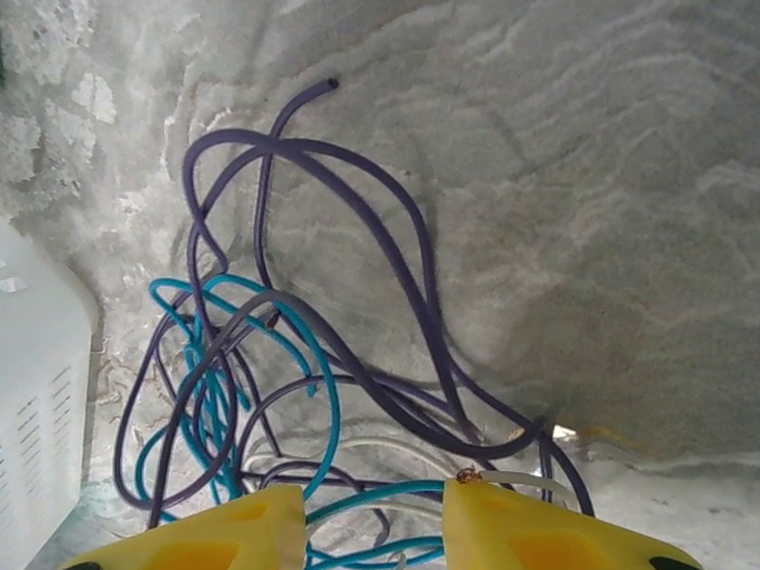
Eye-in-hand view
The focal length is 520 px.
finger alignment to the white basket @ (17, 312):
left 10 cm, then up 1 cm
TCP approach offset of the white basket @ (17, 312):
6 cm
